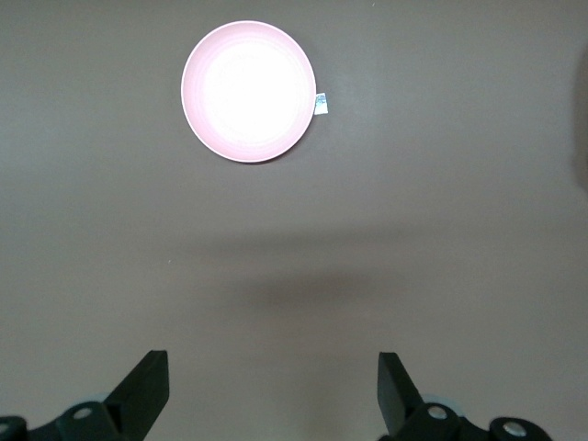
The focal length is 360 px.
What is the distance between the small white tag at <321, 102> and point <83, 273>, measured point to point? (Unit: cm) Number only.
48.6
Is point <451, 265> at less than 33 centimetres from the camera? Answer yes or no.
No.
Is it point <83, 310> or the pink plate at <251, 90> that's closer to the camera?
pink plate at <251, 90>
